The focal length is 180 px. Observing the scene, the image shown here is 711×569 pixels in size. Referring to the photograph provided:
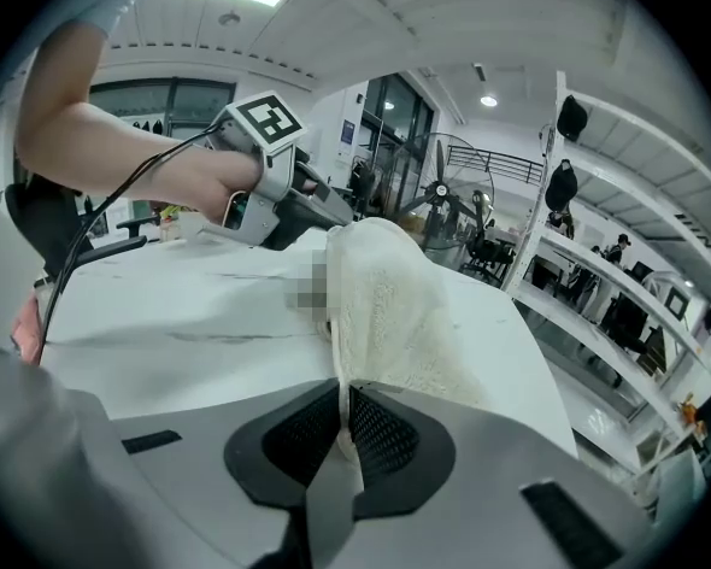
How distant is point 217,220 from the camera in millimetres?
159

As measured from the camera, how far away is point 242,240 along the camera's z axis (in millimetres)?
154

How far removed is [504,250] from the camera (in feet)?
6.201

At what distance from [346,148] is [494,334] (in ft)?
13.465

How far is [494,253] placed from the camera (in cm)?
195.0

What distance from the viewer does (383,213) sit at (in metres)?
5.195

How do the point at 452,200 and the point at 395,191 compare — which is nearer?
the point at 452,200

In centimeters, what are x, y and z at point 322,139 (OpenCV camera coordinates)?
(-55.5, -257.7, 271.5)

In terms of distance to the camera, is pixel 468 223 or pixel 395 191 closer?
pixel 468 223

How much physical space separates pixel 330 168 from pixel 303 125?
11.938ft

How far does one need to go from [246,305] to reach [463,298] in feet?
1.183

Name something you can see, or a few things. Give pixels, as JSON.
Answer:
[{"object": "towel", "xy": [387, 304]}]

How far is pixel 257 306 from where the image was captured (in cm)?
18.2

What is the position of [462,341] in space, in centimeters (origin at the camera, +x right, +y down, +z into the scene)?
(13.0, 6.9, 19.9)

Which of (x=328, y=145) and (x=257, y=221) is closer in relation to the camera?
(x=257, y=221)

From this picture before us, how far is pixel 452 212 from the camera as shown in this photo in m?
1.129

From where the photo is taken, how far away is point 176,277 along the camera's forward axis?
7.36 inches

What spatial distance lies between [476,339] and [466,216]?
3.932 feet
